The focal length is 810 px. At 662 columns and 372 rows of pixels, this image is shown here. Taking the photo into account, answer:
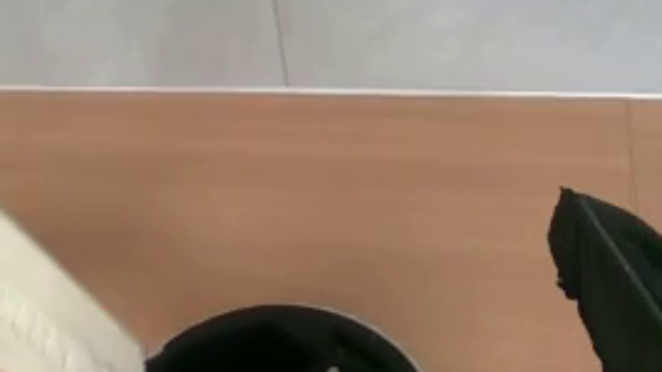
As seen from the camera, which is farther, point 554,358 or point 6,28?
point 6,28

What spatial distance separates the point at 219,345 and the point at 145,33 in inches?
21.13

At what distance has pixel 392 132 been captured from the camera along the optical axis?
2.635 ft

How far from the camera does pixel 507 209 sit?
28.74 inches

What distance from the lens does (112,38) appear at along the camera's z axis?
845 mm

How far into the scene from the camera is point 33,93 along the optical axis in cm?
92.5

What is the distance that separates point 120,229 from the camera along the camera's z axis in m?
0.77

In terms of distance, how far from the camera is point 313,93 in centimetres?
83.9

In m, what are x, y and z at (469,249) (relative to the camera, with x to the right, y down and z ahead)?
(0.111, 0.054, 0.698)

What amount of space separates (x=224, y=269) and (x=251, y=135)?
0.17 metres

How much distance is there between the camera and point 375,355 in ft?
1.19

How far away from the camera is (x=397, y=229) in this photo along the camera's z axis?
2.382ft

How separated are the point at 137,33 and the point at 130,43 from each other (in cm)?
1.9

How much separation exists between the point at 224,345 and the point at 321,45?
0.48 meters

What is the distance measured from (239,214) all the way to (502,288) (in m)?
0.25

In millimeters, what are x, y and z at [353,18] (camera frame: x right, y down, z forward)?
(16, -154, 772)

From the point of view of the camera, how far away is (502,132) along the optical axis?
2.569 ft

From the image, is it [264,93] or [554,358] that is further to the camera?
[264,93]

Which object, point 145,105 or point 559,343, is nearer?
point 559,343

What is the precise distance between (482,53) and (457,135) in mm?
77

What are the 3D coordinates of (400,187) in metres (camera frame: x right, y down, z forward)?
(0.060, 0.002, 0.769)
